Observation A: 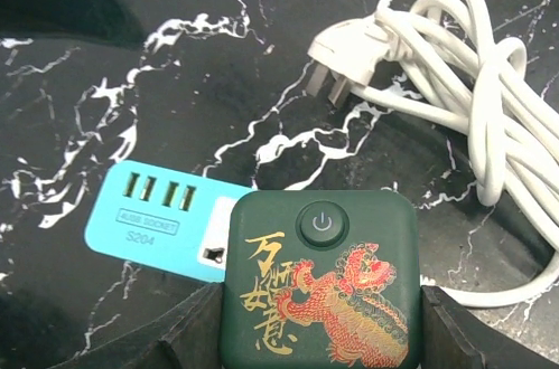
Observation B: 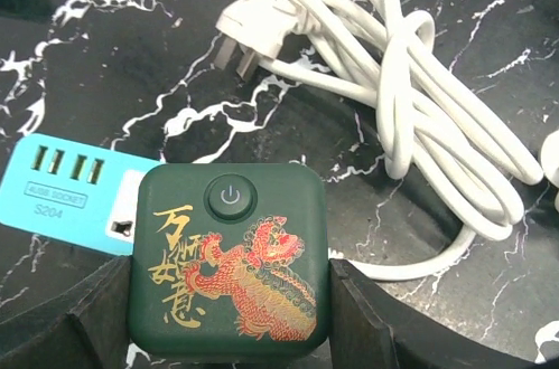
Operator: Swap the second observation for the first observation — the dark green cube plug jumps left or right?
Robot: right
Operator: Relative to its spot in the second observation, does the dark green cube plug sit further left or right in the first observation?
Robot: right
